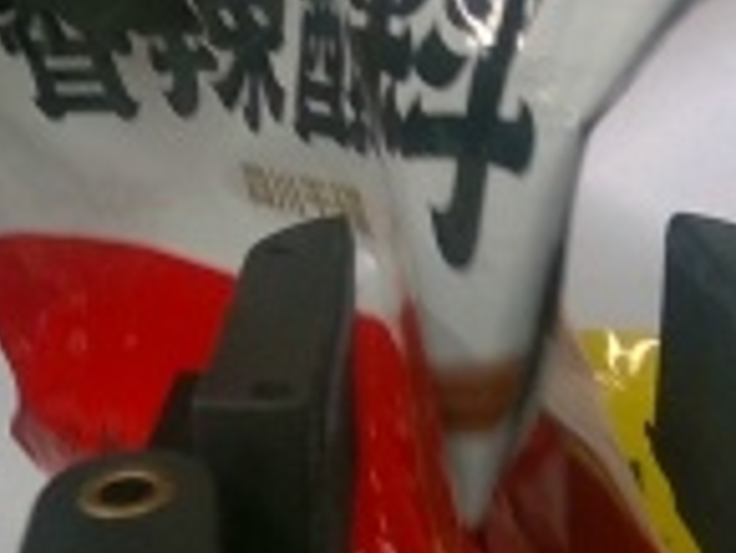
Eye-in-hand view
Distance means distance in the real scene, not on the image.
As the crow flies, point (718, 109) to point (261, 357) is 24.5 cm.
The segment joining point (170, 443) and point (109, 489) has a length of 1.0 cm.
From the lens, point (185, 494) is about 6.9 cm away.
